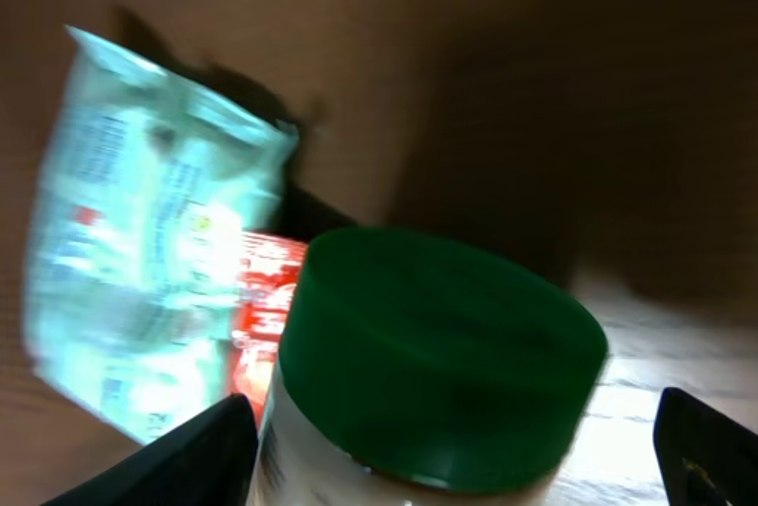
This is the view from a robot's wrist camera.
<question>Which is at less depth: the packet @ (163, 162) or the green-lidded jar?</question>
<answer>The green-lidded jar</answer>
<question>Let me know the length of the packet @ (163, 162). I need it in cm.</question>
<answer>10.6 centimeters</answer>
